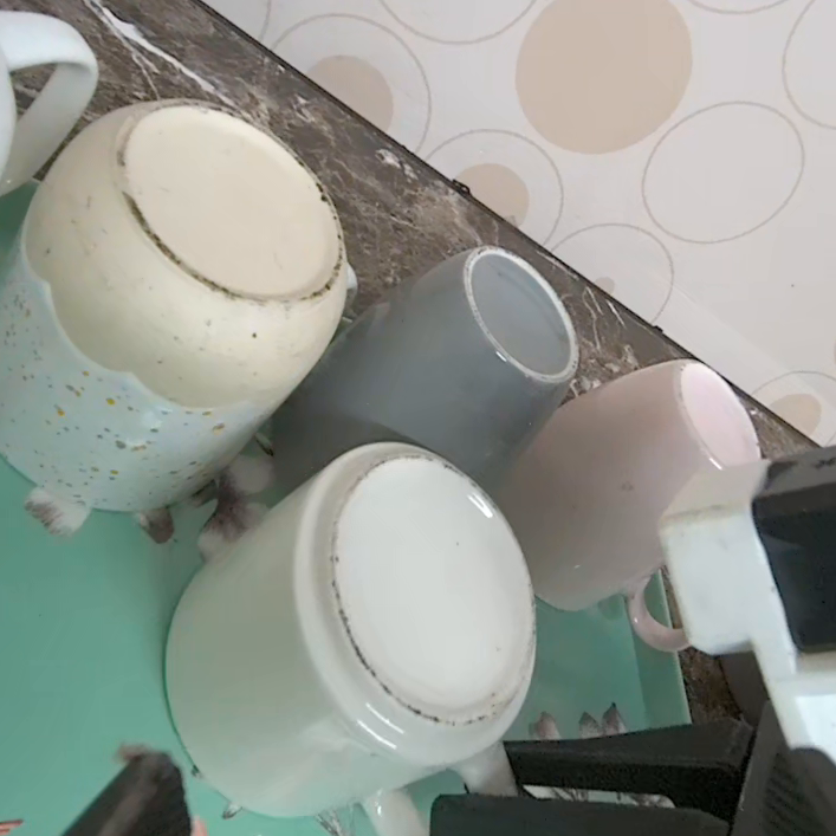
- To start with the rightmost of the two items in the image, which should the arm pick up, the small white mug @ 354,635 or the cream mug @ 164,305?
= the small white mug
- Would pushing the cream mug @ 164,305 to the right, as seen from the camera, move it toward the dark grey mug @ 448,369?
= yes
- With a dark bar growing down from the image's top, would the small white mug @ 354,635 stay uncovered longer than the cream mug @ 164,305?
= yes
